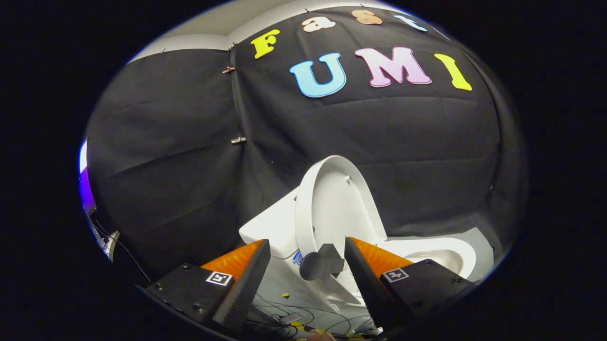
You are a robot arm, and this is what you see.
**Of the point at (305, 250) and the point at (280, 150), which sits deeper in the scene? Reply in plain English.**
The point at (280, 150) lies farther out.

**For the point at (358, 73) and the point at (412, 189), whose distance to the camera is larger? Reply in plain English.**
I think the point at (412, 189).

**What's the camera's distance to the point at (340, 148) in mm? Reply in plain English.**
Close to 844 mm.

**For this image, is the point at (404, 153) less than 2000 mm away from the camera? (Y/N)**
Y.

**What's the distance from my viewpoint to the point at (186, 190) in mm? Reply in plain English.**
Approximately 763 mm.

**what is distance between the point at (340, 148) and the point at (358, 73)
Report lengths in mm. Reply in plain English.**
Straight line: 515 mm.

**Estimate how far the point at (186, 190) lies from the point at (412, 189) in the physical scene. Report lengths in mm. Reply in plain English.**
~1372 mm

